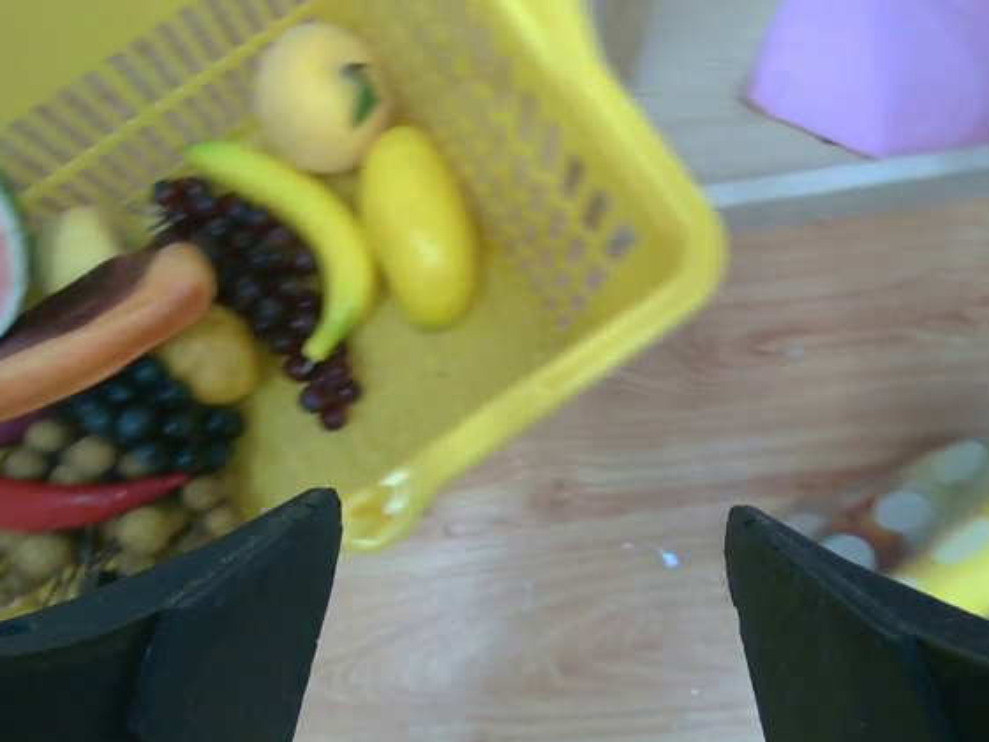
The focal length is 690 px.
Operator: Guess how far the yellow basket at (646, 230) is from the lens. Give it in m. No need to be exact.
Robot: ~0.24 meters
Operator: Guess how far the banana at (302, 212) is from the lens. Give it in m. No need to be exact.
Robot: ~0.42 meters
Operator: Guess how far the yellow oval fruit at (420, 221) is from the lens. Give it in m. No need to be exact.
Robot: ~0.40 meters
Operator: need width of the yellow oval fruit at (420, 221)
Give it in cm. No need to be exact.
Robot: ~6 centimeters
